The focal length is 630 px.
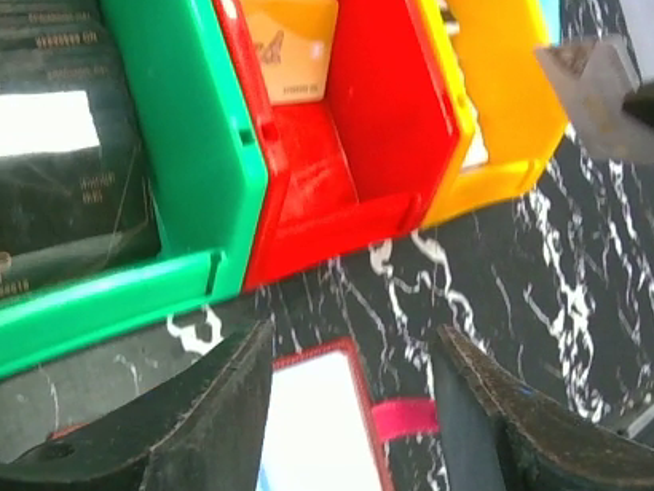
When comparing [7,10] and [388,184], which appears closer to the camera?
[7,10]

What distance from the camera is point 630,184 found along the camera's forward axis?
0.589m

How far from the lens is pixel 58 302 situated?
0.218 metres

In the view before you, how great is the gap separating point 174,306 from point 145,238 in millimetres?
43

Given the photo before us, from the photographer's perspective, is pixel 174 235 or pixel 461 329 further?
pixel 461 329

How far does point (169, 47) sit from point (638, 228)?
1.618 ft

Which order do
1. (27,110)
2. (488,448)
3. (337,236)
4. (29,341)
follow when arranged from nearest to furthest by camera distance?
(488,448), (29,341), (27,110), (337,236)

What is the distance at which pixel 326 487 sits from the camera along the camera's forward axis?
1.011ft

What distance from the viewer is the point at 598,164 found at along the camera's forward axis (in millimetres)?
555

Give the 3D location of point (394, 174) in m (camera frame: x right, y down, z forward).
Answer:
(0.038, -0.039, 0.343)

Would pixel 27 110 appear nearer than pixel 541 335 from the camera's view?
Yes

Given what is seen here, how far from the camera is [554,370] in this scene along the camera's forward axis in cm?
45.7

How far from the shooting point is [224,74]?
0.236 meters

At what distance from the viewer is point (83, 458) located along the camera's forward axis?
7.0cm

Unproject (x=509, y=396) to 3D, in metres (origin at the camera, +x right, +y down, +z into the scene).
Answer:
(0.029, 0.024, 0.096)

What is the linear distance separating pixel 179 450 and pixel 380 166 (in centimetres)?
28.6

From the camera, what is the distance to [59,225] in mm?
257

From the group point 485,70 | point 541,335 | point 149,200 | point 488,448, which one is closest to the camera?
point 488,448

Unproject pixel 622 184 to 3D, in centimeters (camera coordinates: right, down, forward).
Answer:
(28.0, -5.8, 57.7)

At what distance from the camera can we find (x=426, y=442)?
368 mm

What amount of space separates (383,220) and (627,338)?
0.327 metres

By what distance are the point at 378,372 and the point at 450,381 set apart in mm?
240

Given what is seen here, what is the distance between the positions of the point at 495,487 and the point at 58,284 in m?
0.220
